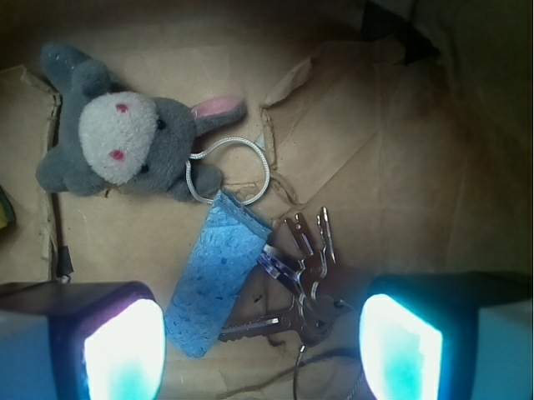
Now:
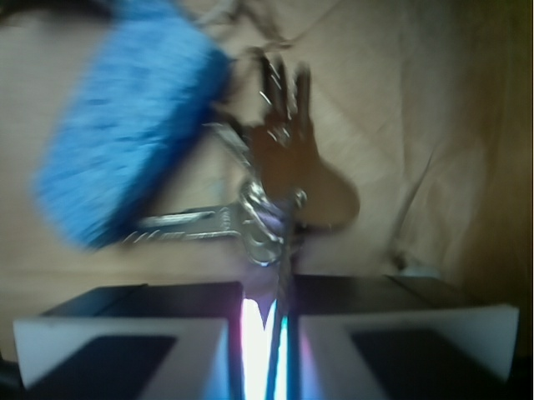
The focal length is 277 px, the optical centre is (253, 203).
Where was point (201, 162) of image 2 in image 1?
[256, 286]
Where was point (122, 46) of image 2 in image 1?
[210, 240]
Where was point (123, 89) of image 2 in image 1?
[213, 269]
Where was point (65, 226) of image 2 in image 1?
[178, 344]
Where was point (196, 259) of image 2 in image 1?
[254, 345]
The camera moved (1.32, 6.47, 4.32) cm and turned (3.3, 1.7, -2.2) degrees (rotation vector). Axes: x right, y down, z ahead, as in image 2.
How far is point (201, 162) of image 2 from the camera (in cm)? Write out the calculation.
In image 1: (256, 286)
Lens distortion: small
With the camera's turn undone = (256, 286) rotated by (-3.3, -1.7, 2.2) degrees = (244, 304)
Disparity in y = 304 - 162 = 142 px
Pixels from centre = 304 - 203 = 101 px
Depth = (focal length * move down - pixels from centre * move ahead) / disparity = (277 * 6.47 - 101 * 4.32) / 142 = (1792.19 - 436.32) / 142 = 1355.87 / 142 = 9.5 cm
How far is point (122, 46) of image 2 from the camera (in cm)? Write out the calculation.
In image 1: (210, 240)
Lens distortion: too large to triangulate
Depth ~ 7.2 cm
